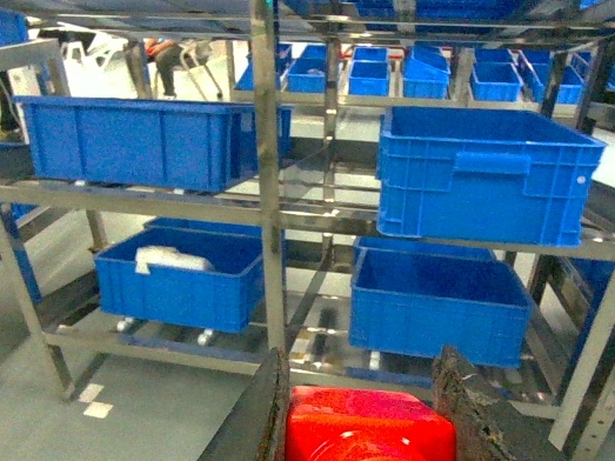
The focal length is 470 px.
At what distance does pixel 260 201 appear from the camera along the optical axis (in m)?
0.921

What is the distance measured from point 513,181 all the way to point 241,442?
72.7cm

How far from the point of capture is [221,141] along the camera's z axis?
0.975m

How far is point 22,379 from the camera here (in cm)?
144.4

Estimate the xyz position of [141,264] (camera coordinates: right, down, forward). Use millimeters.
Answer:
(-426, 88, 1219)

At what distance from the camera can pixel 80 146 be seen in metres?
1.036

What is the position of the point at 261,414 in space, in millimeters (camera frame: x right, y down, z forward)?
(-7, 28, 71)

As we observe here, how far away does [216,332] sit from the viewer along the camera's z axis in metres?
1.264

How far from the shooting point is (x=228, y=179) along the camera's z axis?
101.9 cm

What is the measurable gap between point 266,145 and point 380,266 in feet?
2.278

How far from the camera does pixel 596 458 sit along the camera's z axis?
3.924 feet

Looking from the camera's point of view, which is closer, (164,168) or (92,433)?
(164,168)

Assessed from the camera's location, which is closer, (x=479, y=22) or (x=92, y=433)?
(x=479, y=22)

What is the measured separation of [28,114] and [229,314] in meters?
0.637

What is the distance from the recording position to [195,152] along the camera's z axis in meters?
0.985

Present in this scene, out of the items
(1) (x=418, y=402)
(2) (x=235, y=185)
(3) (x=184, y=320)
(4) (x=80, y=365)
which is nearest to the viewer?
(1) (x=418, y=402)

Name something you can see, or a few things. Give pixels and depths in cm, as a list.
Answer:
- shelf (265, 200): 92.0 cm
- red block (369, 459): 7.1 cm

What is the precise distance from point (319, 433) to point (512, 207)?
0.725 meters
